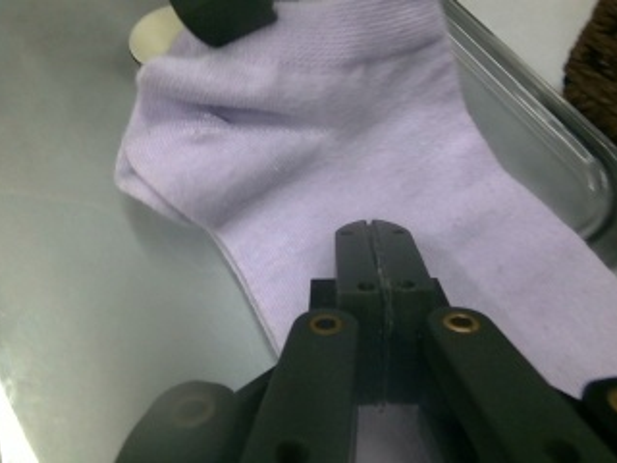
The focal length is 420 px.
Q1. Which would the camera see as farther away: the small white round disc near (151,39) or the lilac sock near (330,126)?
A1. The farther one is the small white round disc.

Q2. Which is the far one, point (606,357) or point (616,269)?
A2. Looks like point (616,269).

Q3. need distance the lilac sock near (330,126) to point (392,215)
A3. 2.9 cm or so.

Q4. Camera-to-point (186,47) range?
A4. The camera is 10.1 cm from point (186,47).

Q5. Any idea how far the small white round disc near (151,39) is from point (186,47)?
A5. My estimate is 7.6 cm.

Q6. Range to point (214,74)?
A6. 10.0 cm or so.

Q7. Tell me how far into the scene point (160,95) sits, measured from the camera.
A7. It's 10.1 cm away.

Q8. So is point (523,234) further from the camera than 4.4 cm, would you say? True or false?
A8. True.

